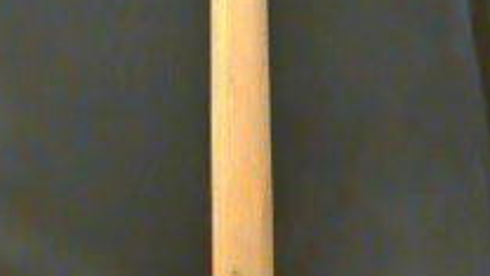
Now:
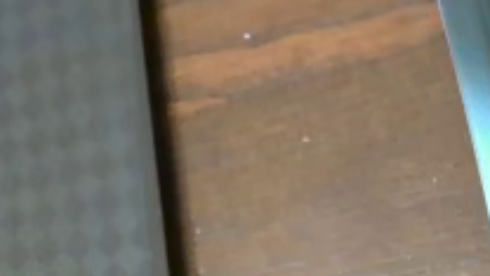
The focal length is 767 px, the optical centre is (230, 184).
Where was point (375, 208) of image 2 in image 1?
out of view
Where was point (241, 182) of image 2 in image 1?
out of view
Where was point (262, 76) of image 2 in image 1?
out of view
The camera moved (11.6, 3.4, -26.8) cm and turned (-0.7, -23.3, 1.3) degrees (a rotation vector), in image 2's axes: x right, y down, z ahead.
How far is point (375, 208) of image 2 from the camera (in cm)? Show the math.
Match in image 1: out of view, so can't triangulate
Estimated depth: about 30.7 cm
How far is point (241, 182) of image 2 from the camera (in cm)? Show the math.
Match in image 1: out of view, so can't triangulate
Estimated depth: about 33.0 cm
